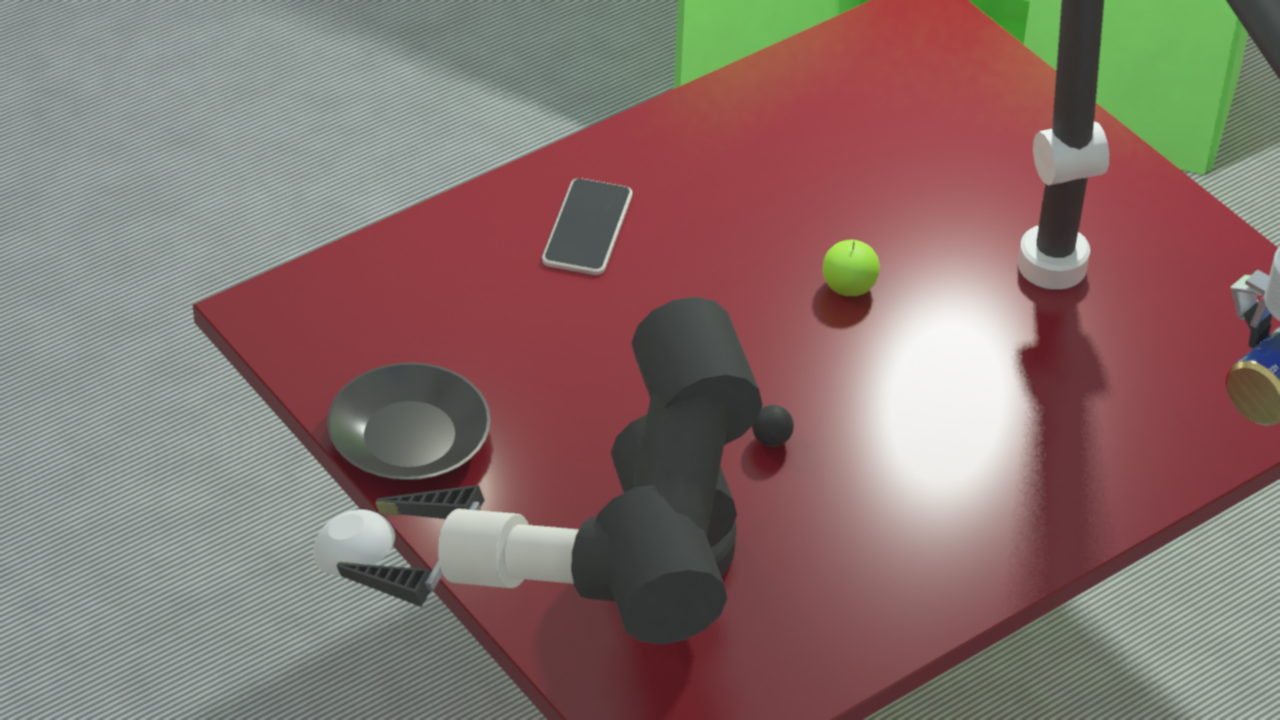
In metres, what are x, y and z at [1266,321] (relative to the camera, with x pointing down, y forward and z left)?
(-0.035, 2.888, -0.574)

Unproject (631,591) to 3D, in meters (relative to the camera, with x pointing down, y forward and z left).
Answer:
(0.204, 2.776, 0.007)

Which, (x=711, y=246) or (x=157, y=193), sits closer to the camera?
(x=711, y=246)

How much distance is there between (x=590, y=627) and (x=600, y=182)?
25.03 inches

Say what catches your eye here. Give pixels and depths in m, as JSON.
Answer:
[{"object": "bowl", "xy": [353, 540], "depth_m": 2.959}, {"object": "ball", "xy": [773, 426], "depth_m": 3.177}]

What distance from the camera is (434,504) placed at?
297.2 cm

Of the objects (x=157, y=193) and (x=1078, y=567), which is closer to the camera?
(x=1078, y=567)

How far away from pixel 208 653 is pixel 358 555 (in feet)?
2.94

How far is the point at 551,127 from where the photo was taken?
4505 mm

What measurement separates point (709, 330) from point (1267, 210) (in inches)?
67.94

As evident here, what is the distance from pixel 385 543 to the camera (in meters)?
2.97

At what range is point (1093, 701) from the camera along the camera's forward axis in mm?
3783

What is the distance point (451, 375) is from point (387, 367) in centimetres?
6.7

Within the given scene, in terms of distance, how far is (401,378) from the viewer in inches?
127.48

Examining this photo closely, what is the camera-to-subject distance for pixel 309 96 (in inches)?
178.65

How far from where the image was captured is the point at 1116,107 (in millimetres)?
4437

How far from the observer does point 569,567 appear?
9.354ft

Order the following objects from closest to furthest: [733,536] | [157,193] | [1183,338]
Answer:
[733,536] → [1183,338] → [157,193]
